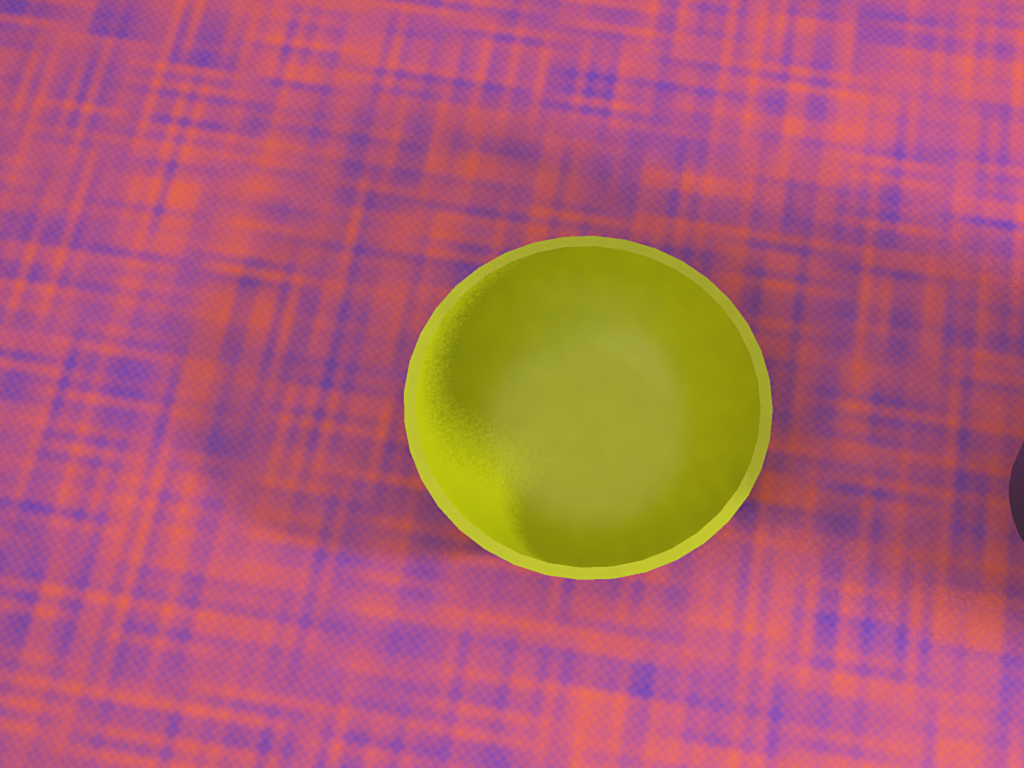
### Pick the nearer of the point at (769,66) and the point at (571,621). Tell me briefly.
The point at (571,621), I think.

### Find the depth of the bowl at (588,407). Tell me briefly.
I'd say 0.409 m.

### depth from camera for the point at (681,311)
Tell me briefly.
Somewhere near 0.402 m.

